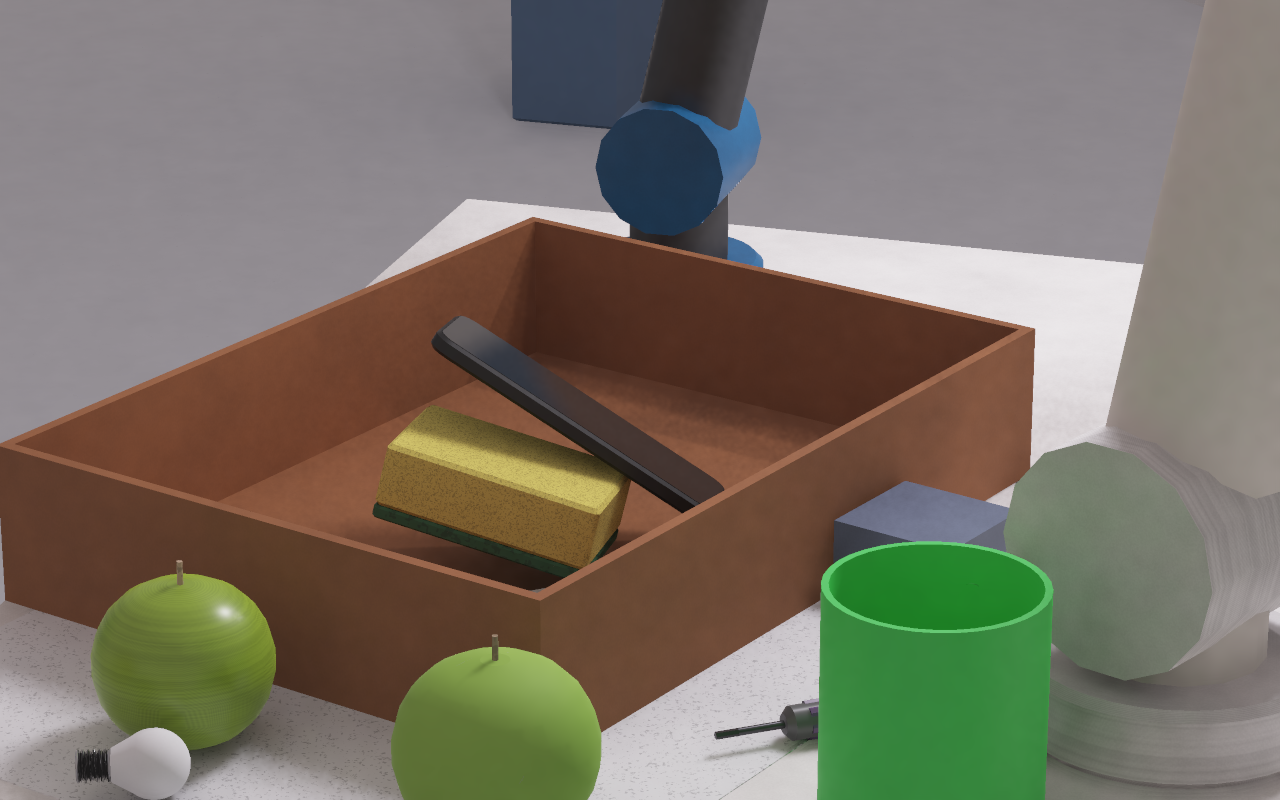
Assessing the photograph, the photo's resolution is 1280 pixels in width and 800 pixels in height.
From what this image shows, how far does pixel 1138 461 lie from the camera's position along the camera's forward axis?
5.237 ft

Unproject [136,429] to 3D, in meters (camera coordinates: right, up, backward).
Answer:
(-0.232, -0.014, -1.854)

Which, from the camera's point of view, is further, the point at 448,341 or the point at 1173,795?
the point at 448,341

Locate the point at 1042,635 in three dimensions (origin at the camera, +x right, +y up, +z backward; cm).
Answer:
(15.6, -9.1, -155.9)

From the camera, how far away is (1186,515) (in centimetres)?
158.8

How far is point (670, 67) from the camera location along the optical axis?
2.099 meters

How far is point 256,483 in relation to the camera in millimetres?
1936

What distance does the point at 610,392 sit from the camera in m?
2.053

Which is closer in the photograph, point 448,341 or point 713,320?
point 448,341

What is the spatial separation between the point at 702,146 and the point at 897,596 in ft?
1.716

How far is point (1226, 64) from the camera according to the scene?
153.9 cm

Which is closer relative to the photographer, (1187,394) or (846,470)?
(1187,394)

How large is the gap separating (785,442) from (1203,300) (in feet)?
1.450

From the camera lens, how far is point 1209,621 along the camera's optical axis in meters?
1.600

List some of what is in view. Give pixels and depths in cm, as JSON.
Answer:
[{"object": "sponge", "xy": [501, 492], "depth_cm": 177.8}, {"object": "bulb", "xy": [139, 764], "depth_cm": 160.7}]

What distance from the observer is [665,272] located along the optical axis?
2044 mm

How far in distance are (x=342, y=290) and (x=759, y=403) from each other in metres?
2.137

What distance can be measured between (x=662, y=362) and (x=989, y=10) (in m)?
3.170
